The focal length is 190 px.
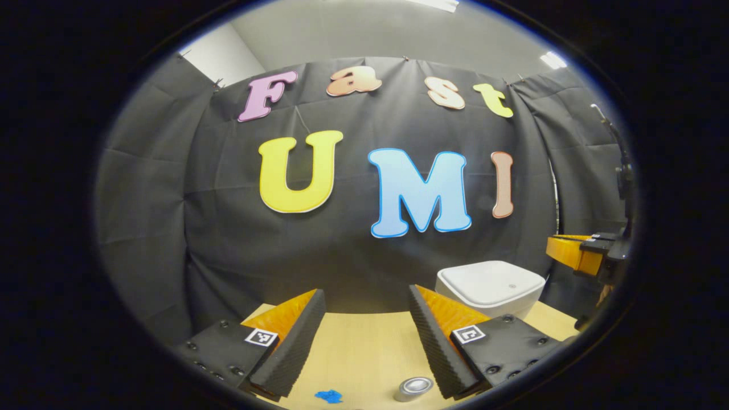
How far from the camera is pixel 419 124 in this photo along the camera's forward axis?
0.588m

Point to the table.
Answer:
(364, 353)

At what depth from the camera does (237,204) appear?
0.576 metres

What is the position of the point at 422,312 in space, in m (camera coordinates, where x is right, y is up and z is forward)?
(0.038, -0.075, 0.096)

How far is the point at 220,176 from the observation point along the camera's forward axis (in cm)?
57.8

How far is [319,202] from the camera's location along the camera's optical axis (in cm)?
58.2

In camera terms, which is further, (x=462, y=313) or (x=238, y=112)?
(x=238, y=112)

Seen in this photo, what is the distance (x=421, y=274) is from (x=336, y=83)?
3.080ft

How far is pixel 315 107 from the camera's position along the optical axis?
1.971 feet

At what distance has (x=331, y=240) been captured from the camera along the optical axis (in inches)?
22.81

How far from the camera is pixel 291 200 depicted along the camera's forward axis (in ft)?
1.903

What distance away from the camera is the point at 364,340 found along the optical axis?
1.458ft

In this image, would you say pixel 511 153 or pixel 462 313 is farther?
pixel 511 153

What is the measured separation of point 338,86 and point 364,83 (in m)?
0.113

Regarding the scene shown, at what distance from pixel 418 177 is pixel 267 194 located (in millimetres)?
530

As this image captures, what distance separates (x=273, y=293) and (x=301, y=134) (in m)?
0.700

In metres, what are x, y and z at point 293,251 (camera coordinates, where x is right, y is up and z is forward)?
(-0.243, -0.161, 0.577)
